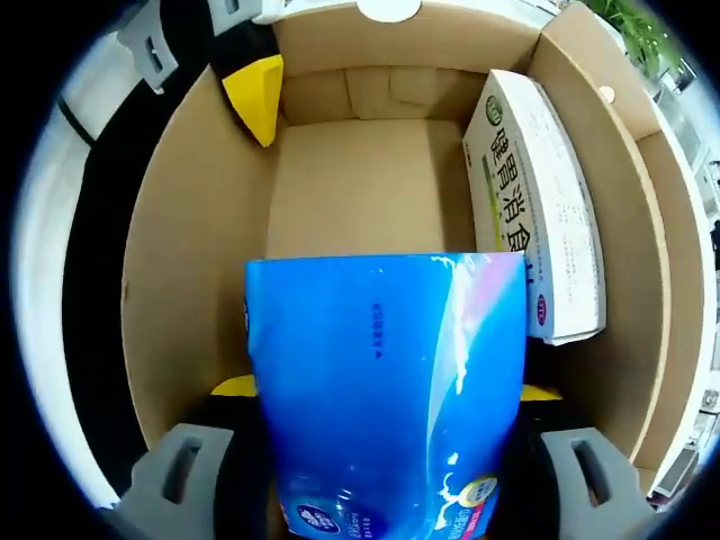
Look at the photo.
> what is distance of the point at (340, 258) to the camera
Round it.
7 centimetres
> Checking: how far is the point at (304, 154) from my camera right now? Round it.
13 centimetres
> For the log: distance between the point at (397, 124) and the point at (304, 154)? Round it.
6 centimetres
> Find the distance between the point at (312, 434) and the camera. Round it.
6 centimetres
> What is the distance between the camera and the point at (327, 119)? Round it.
13 centimetres
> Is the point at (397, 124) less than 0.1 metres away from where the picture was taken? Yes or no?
No
